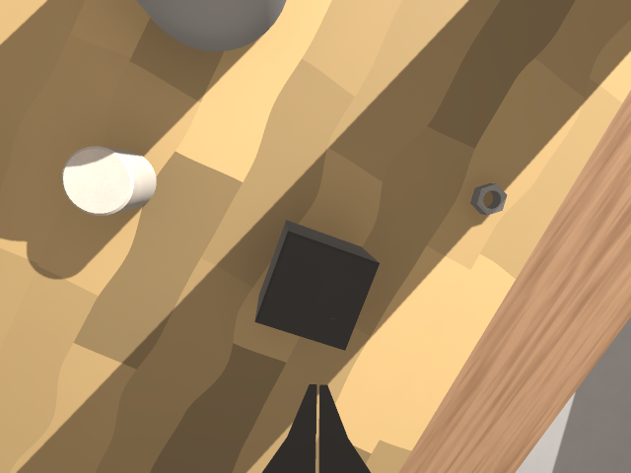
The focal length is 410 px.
the cylinder near (107, 180) z-depth - 18.5 centimeters
estimated 3D distance, the cylinder near (107, 180) to the point at (241, 39) - 9.5 centimeters
camera distance the nut near (496, 202) minus the cube near (315, 286) - 4.5 centimeters
the point at (402, 456) depth estimate - 26.3 centimeters
the point at (444, 439) z distance from camera - 26.5 centimeters
